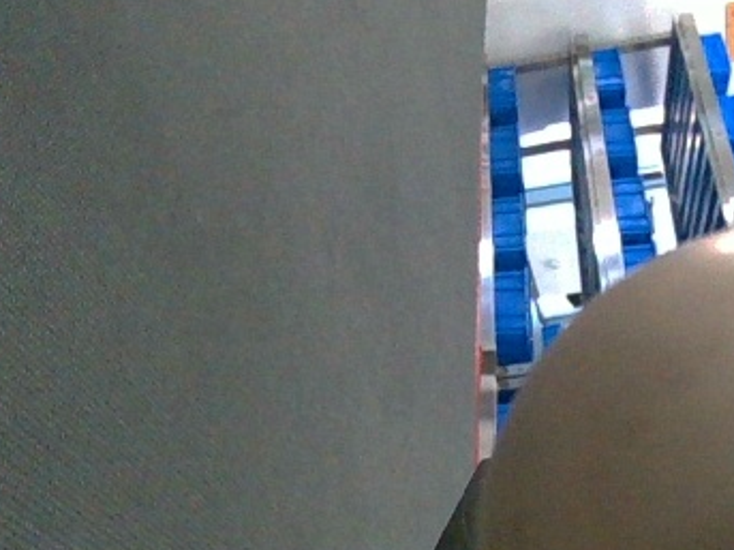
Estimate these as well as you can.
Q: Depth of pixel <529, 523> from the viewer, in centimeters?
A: Somewhere near 7.7 cm.
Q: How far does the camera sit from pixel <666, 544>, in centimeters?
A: Its depth is about 6.8 cm.
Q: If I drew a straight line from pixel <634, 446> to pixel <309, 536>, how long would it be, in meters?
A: Somewhere around 0.337 m.
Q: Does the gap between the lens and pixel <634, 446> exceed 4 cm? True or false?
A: True.
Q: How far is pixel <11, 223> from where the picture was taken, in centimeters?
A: 24.0 cm or so.
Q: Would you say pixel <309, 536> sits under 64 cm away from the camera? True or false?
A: True.
